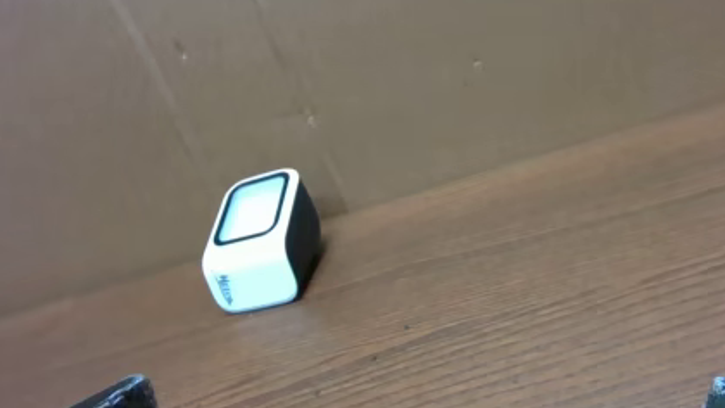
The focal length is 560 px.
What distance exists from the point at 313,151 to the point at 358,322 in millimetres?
251

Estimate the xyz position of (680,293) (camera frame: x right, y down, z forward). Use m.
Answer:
(0.205, 0.057, 0.339)

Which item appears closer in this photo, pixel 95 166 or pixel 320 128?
pixel 320 128

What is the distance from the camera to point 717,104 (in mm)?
543

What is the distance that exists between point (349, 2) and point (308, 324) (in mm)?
320

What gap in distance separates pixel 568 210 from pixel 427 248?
13.3 centimetres

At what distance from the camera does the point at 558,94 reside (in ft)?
1.887

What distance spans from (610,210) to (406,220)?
0.212 meters

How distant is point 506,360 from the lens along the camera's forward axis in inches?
13.90

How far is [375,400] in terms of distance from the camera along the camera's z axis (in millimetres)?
372

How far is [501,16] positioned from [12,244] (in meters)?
0.671

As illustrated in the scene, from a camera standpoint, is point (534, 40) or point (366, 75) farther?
point (366, 75)

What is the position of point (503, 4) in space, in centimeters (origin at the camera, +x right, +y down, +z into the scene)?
(14.2, -20.0, 54.7)

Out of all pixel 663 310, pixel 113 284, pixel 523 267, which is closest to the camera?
pixel 663 310

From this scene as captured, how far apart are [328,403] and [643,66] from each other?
449mm

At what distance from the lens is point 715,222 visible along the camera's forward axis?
38.5 centimetres

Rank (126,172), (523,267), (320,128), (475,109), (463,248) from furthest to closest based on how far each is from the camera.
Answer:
(126,172) > (320,128) > (475,109) > (463,248) > (523,267)

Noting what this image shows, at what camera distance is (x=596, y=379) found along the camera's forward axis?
310mm

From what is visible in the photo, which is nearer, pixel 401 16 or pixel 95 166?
pixel 401 16

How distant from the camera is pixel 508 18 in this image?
0.552m

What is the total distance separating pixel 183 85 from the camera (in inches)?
25.18

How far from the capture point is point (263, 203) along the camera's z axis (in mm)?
562

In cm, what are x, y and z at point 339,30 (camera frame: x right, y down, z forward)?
(-2.2, -18.0, 58.5)
